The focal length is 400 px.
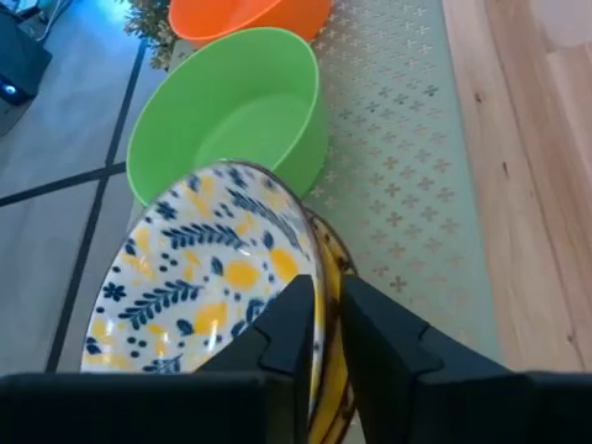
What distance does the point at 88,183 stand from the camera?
6.144ft

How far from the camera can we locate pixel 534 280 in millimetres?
275

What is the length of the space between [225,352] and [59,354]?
1.727m

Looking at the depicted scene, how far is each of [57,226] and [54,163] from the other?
45.6 cm

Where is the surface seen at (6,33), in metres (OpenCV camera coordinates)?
(-2.086, -1.357, 2.837)

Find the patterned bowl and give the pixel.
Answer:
(207, 278)

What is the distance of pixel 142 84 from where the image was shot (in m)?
2.002

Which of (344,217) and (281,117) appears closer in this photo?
(344,217)

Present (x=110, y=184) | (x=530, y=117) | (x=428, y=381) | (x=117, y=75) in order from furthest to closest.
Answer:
(x=117, y=75), (x=110, y=184), (x=530, y=117), (x=428, y=381)

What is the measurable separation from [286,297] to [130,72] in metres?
2.368

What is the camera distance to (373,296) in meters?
0.090

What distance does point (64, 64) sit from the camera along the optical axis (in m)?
2.629

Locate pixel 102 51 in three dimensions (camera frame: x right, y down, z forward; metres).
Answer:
(-1.184, -1.048, 2.426)

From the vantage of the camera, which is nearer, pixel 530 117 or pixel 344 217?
pixel 344 217

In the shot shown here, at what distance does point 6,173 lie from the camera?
7.649 feet

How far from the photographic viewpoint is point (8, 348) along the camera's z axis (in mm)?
1623

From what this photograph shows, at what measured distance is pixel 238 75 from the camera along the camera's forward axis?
24.8cm

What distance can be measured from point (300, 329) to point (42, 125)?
2.835 metres
